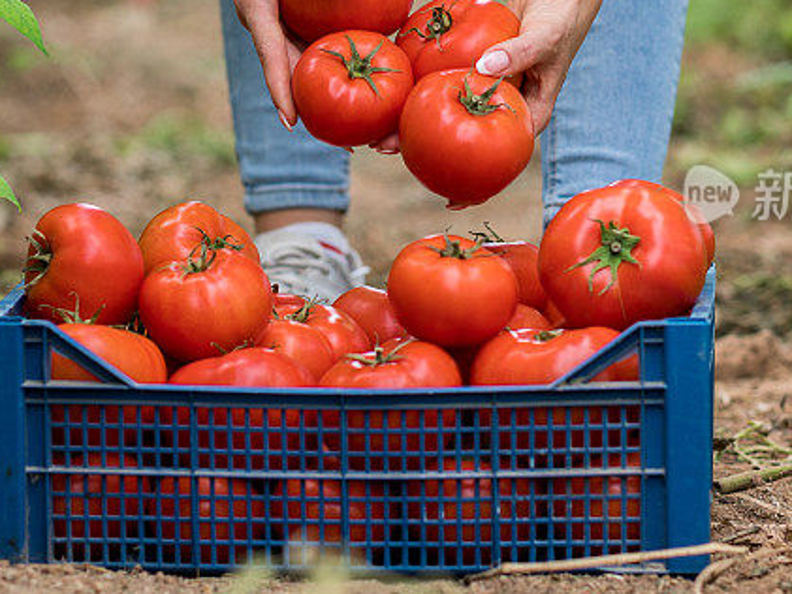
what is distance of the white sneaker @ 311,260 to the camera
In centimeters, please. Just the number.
160.9
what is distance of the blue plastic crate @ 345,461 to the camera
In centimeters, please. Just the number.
125.6
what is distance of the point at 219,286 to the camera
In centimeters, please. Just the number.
132.3
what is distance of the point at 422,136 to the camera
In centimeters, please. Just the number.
132.9
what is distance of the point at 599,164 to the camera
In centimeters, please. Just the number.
152.8
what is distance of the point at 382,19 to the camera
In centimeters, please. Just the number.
140.4
